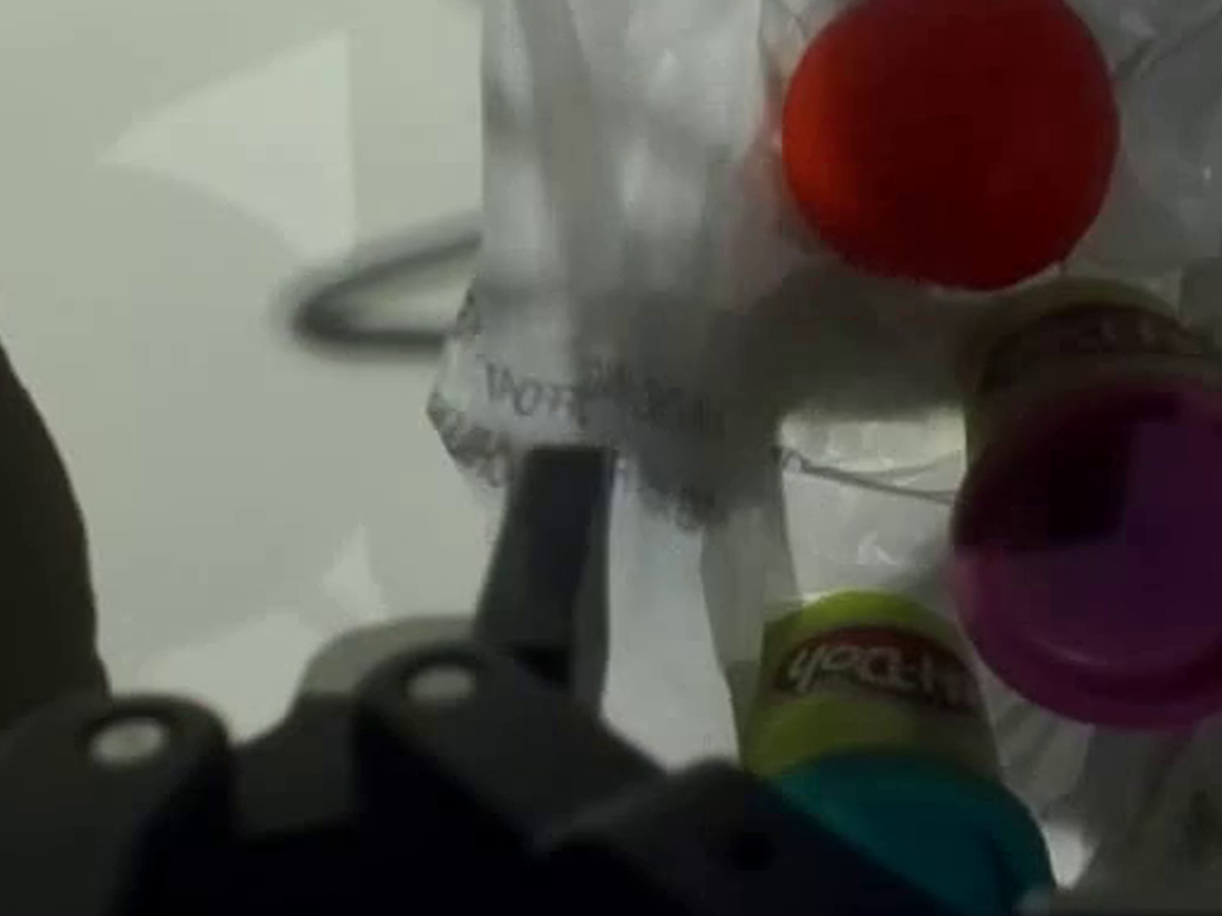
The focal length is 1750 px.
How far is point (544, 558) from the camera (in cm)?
13.3
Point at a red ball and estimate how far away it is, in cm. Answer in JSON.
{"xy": [950, 94], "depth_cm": 22.2}
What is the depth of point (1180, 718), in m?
0.231
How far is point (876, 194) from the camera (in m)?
0.227
